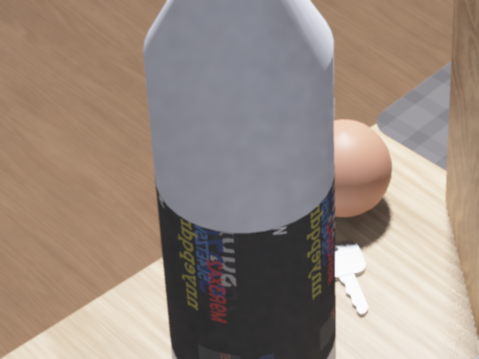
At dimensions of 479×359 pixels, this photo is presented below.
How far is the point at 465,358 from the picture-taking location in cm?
105.7

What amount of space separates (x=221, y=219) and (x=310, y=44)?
9.7 centimetres

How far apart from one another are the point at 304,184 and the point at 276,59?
75 mm

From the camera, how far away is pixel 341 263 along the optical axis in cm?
110.9

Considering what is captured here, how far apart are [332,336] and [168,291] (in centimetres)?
9.2

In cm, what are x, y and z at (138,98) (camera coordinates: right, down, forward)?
(-12.0, -9.7, 231.6)

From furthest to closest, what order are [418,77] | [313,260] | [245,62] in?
[418,77] → [313,260] → [245,62]

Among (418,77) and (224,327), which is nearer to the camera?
(224,327)

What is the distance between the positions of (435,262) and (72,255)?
105.5cm

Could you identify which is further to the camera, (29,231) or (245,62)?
(29,231)

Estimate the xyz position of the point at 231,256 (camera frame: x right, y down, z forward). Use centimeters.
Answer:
(-0.4, 3.7, 92.5)

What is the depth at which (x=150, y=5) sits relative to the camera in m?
2.45

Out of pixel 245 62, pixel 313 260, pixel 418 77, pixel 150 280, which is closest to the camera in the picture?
pixel 245 62

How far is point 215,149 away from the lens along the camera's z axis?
0.88m

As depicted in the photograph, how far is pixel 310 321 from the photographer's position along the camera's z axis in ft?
3.19

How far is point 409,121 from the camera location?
3.944ft

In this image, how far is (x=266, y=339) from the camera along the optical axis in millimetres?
965

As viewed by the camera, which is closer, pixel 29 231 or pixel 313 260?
pixel 313 260

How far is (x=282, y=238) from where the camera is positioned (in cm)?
92.1

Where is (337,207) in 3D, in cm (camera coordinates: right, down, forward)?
(5.7, 1.6, 111.5)

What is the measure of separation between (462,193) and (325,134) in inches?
7.73

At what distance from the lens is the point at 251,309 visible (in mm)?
949

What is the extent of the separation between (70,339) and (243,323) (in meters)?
0.16
